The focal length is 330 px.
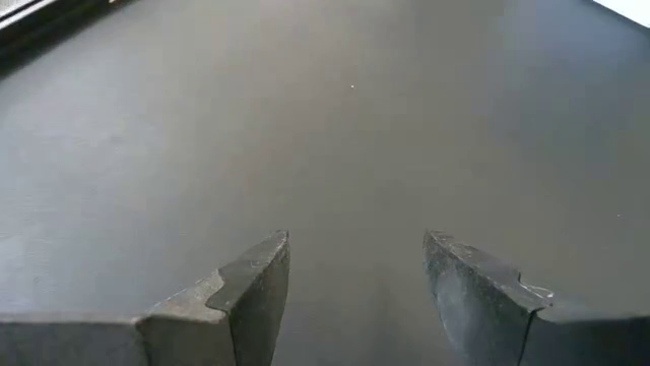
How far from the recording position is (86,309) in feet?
0.475

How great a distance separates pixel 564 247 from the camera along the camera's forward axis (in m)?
0.153

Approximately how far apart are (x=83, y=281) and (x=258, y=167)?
97 mm

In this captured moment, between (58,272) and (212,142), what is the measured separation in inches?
3.78

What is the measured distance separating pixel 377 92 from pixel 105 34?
0.204 metres

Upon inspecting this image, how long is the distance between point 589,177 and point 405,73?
118 mm

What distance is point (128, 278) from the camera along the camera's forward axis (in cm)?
15.1

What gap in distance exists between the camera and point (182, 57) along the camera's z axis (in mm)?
224

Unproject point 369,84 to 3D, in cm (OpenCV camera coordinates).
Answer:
(2.6, -6.4, 20.7)

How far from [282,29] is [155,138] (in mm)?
117

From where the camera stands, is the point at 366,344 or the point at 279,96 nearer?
the point at 366,344

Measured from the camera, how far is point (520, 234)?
6.17 inches

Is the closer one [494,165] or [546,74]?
[494,165]

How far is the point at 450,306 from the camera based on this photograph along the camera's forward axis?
0.287ft

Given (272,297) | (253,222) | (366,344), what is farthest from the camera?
(253,222)

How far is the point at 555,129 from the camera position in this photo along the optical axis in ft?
0.614

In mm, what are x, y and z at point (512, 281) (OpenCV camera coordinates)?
(39, 20, 70)

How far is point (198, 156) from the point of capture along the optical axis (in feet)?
0.601

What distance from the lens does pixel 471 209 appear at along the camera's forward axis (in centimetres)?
16.3

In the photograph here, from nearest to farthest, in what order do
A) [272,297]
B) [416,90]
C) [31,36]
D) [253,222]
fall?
[272,297] < [253,222] < [416,90] < [31,36]

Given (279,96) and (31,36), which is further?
(31,36)

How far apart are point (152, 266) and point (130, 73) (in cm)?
13.9

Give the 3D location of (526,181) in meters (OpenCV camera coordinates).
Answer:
(0.104, -0.003, 0.171)
